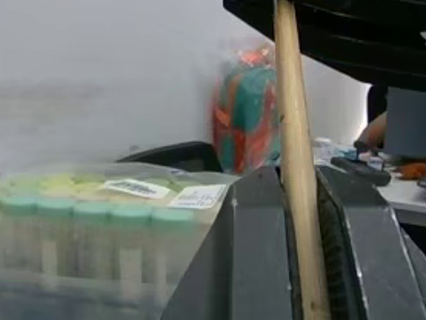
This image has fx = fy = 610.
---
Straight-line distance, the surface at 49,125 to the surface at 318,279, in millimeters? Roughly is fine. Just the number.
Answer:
892
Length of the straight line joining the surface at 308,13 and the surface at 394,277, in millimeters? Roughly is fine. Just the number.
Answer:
80
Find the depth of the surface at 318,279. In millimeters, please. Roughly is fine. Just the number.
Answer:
73
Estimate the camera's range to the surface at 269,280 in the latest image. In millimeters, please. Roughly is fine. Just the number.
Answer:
65
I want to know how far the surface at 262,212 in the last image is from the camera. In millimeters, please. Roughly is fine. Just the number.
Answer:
75
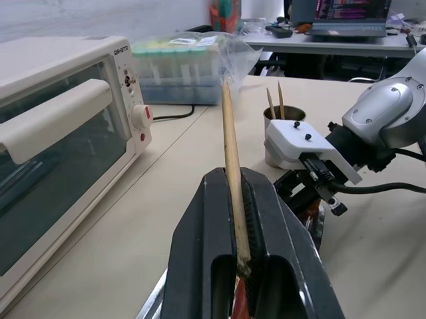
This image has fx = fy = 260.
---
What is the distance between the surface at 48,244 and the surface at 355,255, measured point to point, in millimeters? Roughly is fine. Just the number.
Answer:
324
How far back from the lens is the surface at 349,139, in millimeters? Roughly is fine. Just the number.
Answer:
259
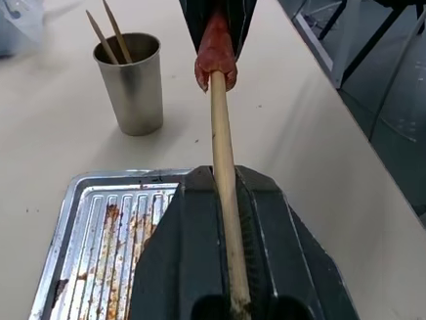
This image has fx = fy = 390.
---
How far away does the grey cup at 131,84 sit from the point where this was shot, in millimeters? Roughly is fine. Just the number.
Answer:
334
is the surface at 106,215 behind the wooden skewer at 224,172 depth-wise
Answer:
yes
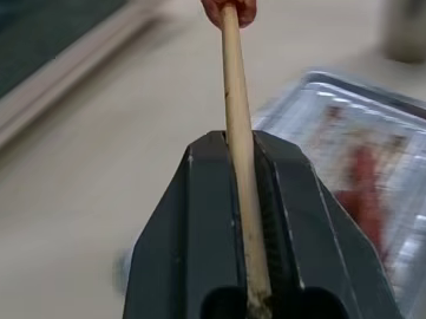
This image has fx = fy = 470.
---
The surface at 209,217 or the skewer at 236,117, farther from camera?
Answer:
skewer at 236,117
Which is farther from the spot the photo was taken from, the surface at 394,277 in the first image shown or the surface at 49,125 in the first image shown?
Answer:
surface at 49,125 in the first image shown
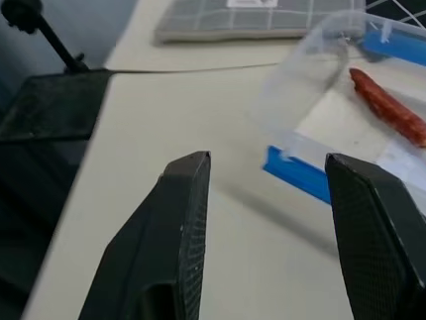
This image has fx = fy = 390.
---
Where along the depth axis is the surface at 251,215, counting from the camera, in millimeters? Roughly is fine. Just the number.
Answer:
271
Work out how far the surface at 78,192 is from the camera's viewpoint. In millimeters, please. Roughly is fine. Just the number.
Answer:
324
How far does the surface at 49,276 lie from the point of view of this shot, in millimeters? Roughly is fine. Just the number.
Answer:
282
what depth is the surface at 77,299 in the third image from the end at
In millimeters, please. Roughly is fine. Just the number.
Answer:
249
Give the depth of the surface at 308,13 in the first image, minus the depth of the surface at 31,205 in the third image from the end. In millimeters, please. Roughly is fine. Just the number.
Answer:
-189
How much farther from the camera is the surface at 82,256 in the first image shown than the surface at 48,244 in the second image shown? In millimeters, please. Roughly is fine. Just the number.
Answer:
257
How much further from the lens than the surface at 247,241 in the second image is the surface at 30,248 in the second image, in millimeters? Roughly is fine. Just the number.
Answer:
191
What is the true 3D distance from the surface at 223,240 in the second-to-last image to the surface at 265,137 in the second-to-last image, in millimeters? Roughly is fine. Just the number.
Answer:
31
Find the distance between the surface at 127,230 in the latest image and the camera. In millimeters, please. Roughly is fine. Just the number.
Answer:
71
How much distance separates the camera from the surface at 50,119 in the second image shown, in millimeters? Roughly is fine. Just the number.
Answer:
223
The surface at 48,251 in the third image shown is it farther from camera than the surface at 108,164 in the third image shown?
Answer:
no
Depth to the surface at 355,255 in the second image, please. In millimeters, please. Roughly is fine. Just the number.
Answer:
277
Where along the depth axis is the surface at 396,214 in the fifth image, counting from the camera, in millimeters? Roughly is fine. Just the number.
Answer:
66
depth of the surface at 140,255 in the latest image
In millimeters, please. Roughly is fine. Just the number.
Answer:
65
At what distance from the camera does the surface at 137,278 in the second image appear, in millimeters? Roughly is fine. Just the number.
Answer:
275
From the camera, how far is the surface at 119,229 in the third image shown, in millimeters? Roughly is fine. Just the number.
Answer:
290
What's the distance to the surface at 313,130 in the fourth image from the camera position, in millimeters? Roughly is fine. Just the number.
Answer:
323
